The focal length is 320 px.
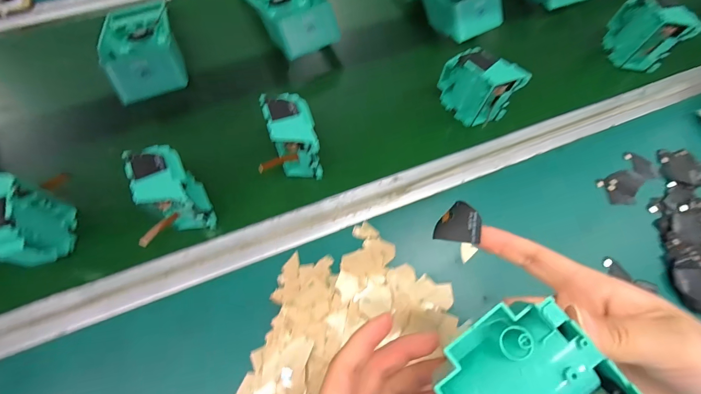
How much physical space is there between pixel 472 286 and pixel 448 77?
239mm

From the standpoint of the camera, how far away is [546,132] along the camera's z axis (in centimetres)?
39.1

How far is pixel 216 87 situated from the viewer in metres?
0.42

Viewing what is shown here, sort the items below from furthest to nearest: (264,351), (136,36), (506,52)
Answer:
(506,52), (136,36), (264,351)

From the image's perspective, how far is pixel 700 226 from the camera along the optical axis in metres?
0.34

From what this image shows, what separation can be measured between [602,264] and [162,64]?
534 mm

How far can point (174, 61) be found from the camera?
0.39m

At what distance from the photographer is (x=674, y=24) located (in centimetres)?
38.5

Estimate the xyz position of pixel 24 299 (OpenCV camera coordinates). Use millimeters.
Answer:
(-353, 111, 351)

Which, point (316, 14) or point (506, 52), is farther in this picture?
point (506, 52)

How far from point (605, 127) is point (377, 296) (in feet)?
1.15

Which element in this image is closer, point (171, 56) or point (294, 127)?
point (294, 127)

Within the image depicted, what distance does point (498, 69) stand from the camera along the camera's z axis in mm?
344

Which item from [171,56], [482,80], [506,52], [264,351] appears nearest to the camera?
[264,351]

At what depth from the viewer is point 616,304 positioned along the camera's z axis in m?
0.17

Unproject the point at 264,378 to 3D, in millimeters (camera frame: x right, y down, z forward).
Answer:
(-76, 158, 284)

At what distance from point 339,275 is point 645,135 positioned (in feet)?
1.32

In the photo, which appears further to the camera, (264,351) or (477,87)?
(477,87)

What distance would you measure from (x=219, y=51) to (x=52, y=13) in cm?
25.4

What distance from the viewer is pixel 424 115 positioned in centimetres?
47.2

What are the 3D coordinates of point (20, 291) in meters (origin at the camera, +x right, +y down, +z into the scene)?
(-0.356, 0.102, 0.350)

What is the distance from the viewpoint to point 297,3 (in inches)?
17.81

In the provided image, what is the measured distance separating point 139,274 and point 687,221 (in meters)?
0.56
